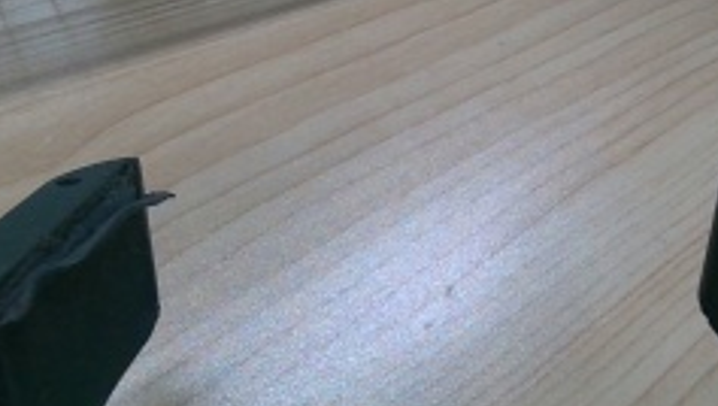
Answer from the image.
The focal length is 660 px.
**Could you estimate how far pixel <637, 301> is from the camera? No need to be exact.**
141 mm

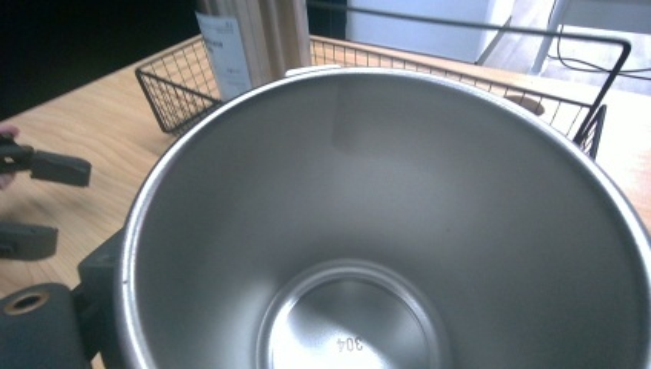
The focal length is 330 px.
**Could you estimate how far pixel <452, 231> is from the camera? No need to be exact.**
112 mm

